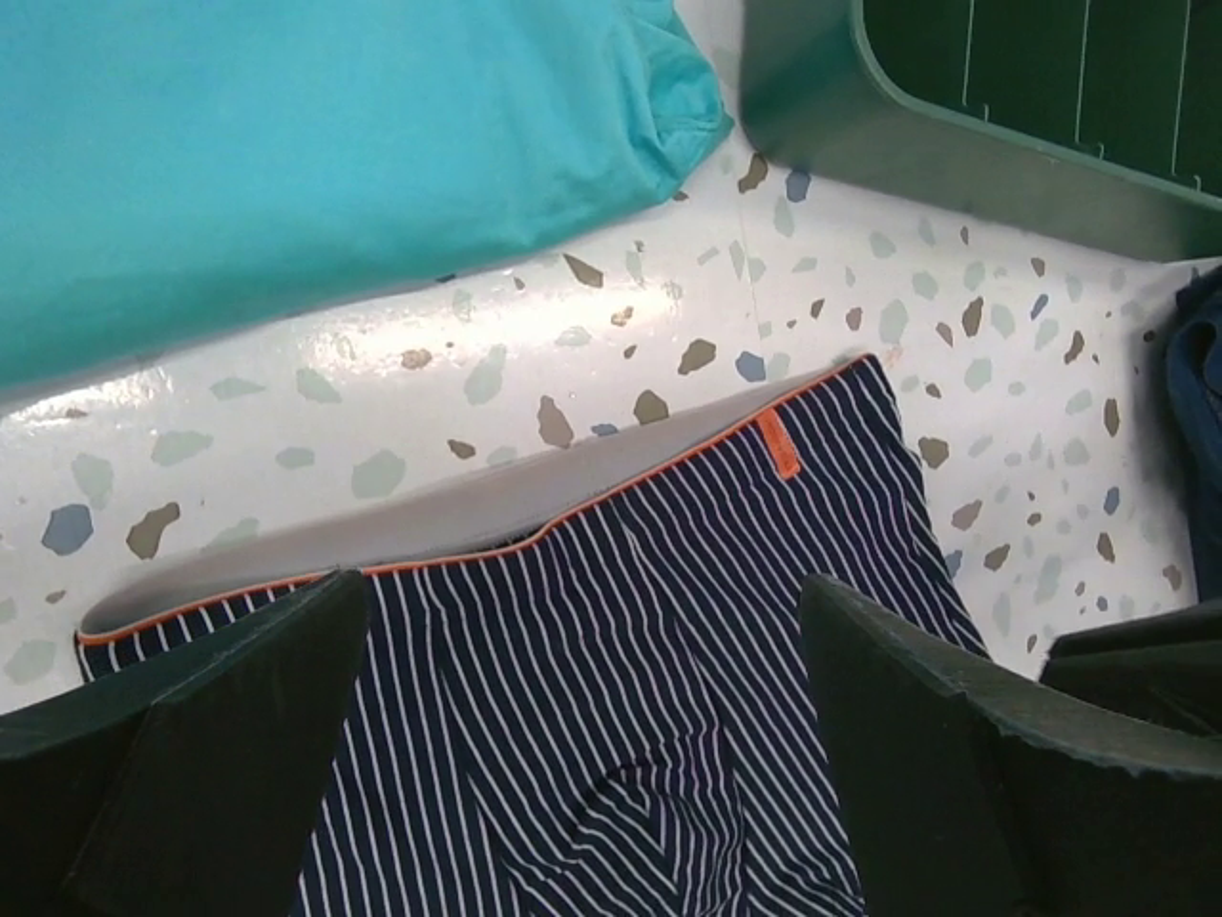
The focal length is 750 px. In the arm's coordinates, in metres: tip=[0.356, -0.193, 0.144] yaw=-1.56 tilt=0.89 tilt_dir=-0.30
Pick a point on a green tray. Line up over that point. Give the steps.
Green tray: pixel (1062, 119)
Spot straight below the gripper: (466, 527)
Gap right in the picture ≈ 0.220 m
Gap up in the picture ≈ 0.160 m
Picture right, in the arm's axes = (cos(yaw), sin(yaw)) = (cos(-1.56), sin(-1.56)) = (0.011, -1.000)
Picture up, in the arm's axes = (-sin(yaw), cos(yaw)) = (1.000, 0.011)
Move = gap right × picture right + gap up × picture up = 0.220 × (0.011, -1.000) + 0.160 × (1.000, 0.011) = (0.162, -0.218) m
Target = tip + move = (0.356, -0.193) + (0.162, -0.218) = (0.518, -0.411) m
Length of the move = √(0.162² + (-0.218)²) = 0.272 m
Lined up before the move (within 0.02 m)? 0.272 ≥ 0.02, so no
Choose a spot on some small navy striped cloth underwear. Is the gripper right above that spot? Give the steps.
Small navy striped cloth underwear: pixel (583, 726)
Spot straight below the gripper: (466, 527)
Gap right in the picture ≈ 0.044 m
Gap up in the picture ≈ -0.078 m
Picture right, in the arm's axes = (cos(yaw), sin(yaw)) = (cos(-1.56), sin(-1.56)) = (0.011, -1.000)
Picture up, in the arm's axes = (-sin(yaw), cos(yaw)) = (1.000, 0.011)
Move = gap right × picture right + gap up × picture up = 0.044 × (0.011, -1.000) + (-0.078) × (1.000, 0.011) = (-0.078, -0.045) m
Target = tip + move = (0.356, -0.193) + (-0.078, -0.045) = (0.278, -0.238) m
Length of the move = √((-0.078)² + (-0.045)²) = 0.090 m
Lined up (within 0.02 m)? 0.090 ≥ 0.02, so no
